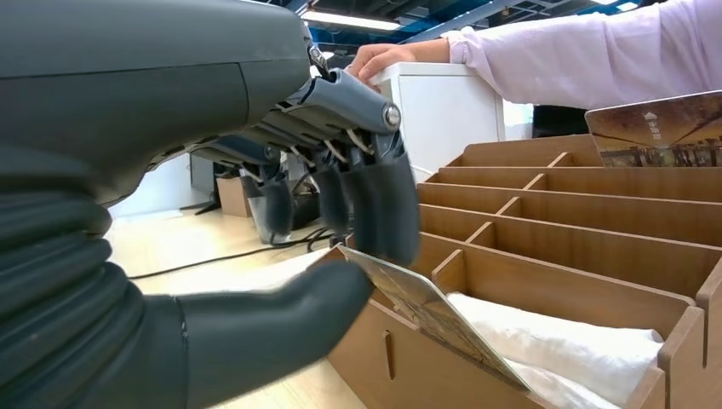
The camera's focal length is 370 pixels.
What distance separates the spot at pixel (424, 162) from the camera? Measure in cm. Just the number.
48.6
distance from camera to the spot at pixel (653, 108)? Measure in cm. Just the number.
14.9
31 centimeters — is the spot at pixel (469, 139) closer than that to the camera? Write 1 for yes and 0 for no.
0
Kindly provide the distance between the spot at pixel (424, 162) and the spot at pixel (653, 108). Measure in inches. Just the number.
13.4
